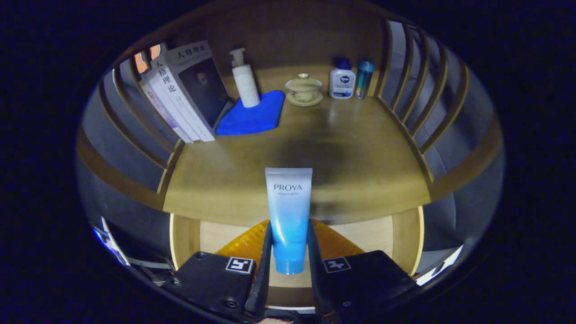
| the blue cloth located at (254, 114) ↔ the white pump bottle located at (245, 78) distance | 0.103 m |
| the blue-and-white tube located at (288, 216) ↔ the wooden countertop located at (351, 148) distance | 0.178 m |
| the surface at (197, 227) ↔ the open drawer located at (382, 234) distance | 0.448 m |
| the saucer located at (309, 104) ↔ the slim teal bottle located at (363, 78) distance | 0.170 m |
| the surface at (288, 100) ↔ the surface at (325, 197) distance | 0.256 m |
| the surface at (315, 207) ↔ the surface at (190, 108) distance | 0.282 m |
| distance from camera to the saucer located at (309, 104) | 0.297 m |
| depth to the wooden countertop located at (351, 148) | 0.235 m |
